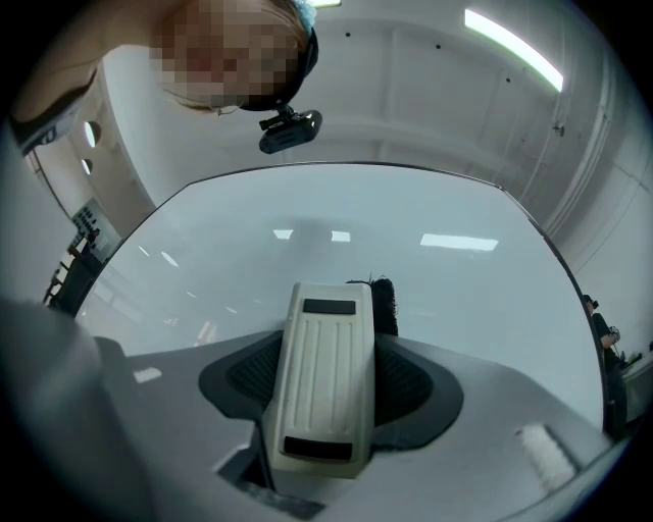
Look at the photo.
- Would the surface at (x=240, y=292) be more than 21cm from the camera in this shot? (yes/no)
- no
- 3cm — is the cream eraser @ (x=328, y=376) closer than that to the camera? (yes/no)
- no
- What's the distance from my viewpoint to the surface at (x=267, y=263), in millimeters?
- The camera sees the surface at (x=267, y=263) at a depth of 169mm.
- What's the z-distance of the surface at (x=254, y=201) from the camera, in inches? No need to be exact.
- The depth of the surface at (x=254, y=201) is 11in.
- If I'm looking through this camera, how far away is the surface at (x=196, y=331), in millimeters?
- The surface at (x=196, y=331) appears at a camera distance of 117mm.
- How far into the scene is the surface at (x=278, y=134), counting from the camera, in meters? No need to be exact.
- In this image, the depth of the surface at (x=278, y=134) is roughly 0.16m.
